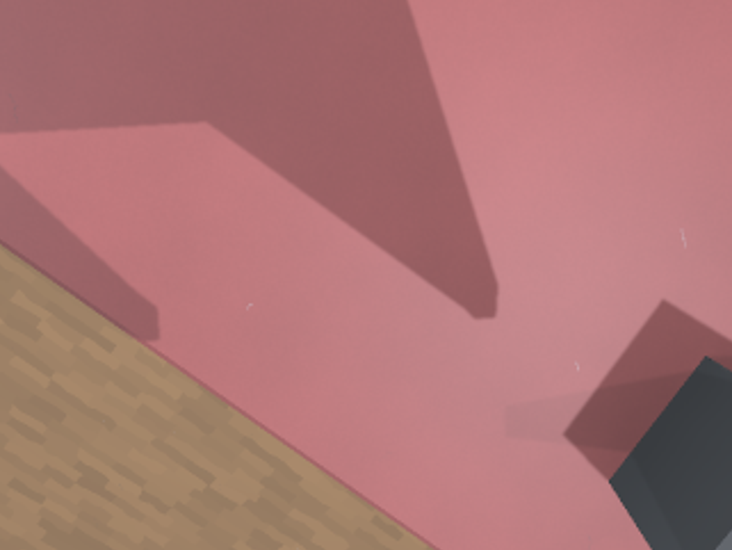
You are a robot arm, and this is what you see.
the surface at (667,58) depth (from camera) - 14 cm.
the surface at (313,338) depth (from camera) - 16 cm.
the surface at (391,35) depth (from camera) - 14 cm.
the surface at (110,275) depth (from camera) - 15 cm.
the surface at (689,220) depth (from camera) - 15 cm.
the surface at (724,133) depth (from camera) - 15 cm.
